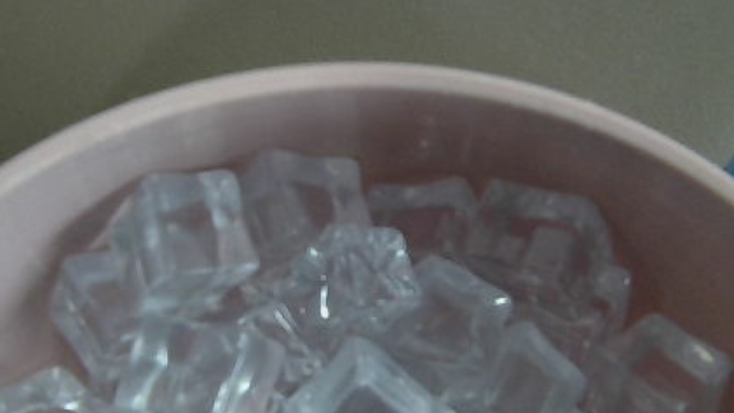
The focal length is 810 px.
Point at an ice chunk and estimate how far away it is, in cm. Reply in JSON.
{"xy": [183, 243], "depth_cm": 15.8}
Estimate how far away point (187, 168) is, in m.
0.154
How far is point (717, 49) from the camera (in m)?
0.214
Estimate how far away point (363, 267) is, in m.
0.165
